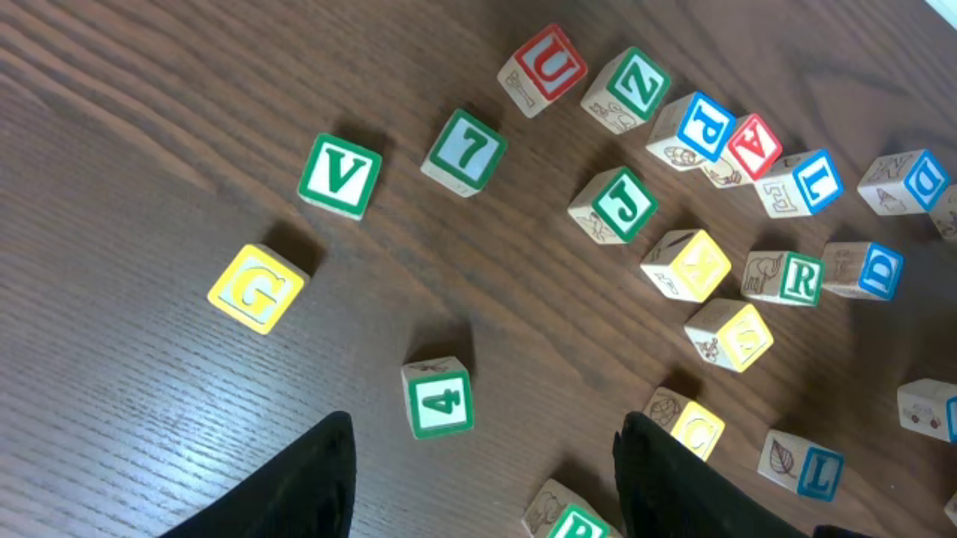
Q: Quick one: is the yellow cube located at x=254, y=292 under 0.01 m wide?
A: No
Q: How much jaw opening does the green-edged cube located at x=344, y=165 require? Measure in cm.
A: About 3.0 cm.
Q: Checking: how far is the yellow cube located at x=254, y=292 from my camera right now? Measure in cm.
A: That's 21.1 cm.
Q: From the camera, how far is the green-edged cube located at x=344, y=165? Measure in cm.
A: The depth is 21.8 cm.
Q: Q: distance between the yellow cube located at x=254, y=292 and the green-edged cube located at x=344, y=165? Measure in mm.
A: Best guess: 68 mm.
